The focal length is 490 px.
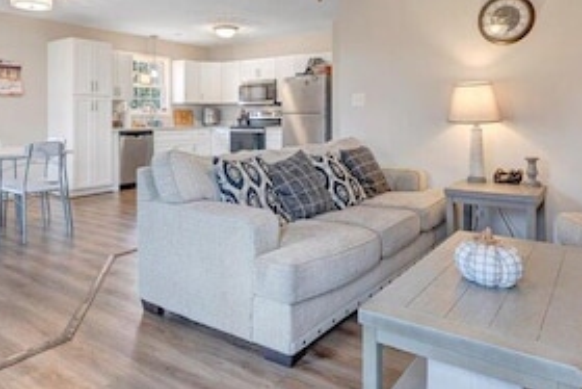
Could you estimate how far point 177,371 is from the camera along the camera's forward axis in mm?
2152

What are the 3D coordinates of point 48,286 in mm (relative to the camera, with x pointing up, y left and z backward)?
(-532, 1505, -3049)

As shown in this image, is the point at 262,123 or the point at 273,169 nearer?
the point at 273,169

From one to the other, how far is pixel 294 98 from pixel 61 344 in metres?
4.05

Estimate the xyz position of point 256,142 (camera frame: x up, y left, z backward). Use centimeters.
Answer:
(80, 52, -689)

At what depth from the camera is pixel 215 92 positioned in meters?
7.91

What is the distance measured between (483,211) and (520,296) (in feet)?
7.05

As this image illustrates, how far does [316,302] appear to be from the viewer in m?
2.29

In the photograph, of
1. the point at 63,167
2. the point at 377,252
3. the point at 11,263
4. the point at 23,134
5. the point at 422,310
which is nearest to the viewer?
the point at 422,310

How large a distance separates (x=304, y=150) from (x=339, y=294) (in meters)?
1.16

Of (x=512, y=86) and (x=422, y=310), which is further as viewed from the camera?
(x=512, y=86)

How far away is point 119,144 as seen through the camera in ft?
21.9

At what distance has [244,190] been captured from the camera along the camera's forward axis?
258cm

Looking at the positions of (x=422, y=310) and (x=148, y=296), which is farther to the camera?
(x=148, y=296)

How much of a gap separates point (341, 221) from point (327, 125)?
10.2 ft

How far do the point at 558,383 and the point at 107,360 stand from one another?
1724 mm

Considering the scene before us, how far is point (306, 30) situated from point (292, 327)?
557cm

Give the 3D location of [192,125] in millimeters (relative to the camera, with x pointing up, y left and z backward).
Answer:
(1201, 1675, -7955)

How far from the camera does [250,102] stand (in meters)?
7.24

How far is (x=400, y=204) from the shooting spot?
324 cm

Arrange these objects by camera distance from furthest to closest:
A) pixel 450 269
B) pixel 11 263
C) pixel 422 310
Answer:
pixel 11 263
pixel 450 269
pixel 422 310

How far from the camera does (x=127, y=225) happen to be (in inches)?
185

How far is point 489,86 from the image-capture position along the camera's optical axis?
136 inches
